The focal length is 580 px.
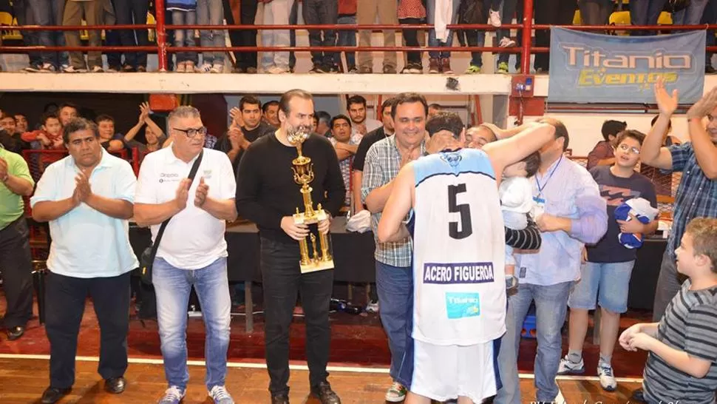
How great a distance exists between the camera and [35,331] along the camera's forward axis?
5523 millimetres

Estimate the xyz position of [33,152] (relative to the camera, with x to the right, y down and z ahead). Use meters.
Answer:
(-3.82, -0.59, 6.84)

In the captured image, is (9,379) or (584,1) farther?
(584,1)

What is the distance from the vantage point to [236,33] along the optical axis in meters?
8.53

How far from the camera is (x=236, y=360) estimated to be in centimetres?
486

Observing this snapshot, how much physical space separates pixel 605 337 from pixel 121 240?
12.1 ft

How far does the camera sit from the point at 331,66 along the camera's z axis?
8.44 metres

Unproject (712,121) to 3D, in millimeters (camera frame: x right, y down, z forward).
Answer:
(2085, -472, 3420)

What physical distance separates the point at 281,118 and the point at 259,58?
18.3 ft

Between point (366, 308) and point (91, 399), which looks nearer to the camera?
point (91, 399)

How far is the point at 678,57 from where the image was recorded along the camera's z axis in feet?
24.9

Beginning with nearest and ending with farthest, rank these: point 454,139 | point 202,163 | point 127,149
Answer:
point 454,139 < point 202,163 < point 127,149

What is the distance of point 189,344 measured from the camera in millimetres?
5246

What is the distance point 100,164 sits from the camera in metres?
4.05

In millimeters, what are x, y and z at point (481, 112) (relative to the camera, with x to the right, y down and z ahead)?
(2400, -1737, 11336)

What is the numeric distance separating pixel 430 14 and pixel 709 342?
255 inches

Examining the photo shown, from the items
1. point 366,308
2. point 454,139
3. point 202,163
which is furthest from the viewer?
point 366,308

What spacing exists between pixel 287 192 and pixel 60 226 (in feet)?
5.50

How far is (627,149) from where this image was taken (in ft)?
14.1

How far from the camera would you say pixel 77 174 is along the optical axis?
3770 millimetres

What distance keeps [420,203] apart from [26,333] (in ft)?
15.3

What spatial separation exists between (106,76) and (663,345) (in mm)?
7883

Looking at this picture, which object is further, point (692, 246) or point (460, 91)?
point (460, 91)
